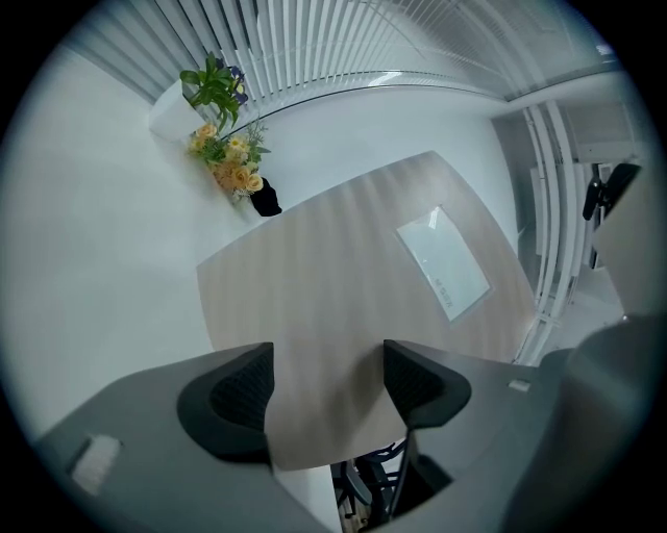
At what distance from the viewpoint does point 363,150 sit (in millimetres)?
625

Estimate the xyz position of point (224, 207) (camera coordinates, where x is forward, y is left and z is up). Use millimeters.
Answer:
(276, 224, 118)

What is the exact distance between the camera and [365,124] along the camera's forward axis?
0.578 m

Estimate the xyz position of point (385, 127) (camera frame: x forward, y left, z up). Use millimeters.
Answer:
(603, -252, 670)

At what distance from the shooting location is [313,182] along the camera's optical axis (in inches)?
25.05

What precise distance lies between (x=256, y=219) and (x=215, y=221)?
257mm

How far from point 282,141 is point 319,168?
209mm

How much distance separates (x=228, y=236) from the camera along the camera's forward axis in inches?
10.07

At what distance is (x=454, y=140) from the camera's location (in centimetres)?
66.6

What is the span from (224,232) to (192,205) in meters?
0.076

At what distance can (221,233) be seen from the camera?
0.771 ft

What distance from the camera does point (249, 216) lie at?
1.359 ft

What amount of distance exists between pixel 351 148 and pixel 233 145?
0.552 metres

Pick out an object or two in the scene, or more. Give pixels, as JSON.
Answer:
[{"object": "pale rectangular label", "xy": [443, 259]}]

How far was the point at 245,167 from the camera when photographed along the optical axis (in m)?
0.277
